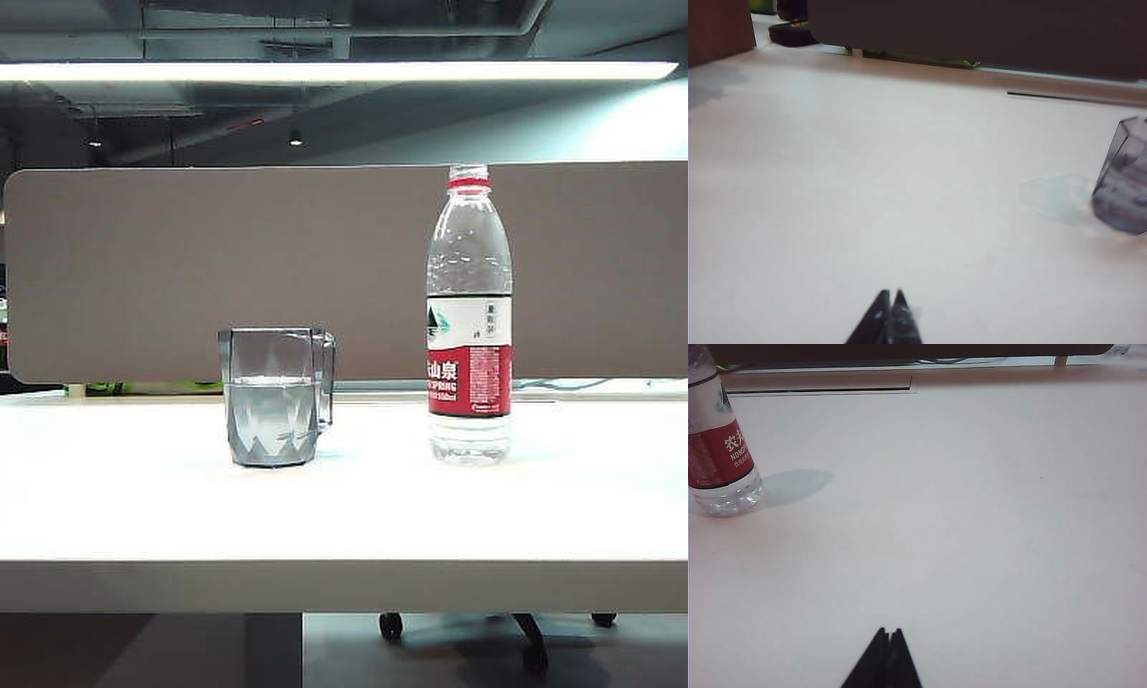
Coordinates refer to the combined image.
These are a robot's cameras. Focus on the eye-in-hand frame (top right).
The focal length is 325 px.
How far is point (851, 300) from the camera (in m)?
0.250
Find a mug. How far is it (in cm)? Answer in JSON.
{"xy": [1124, 178], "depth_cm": 31.8}
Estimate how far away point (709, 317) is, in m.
0.229
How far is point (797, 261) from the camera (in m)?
0.275
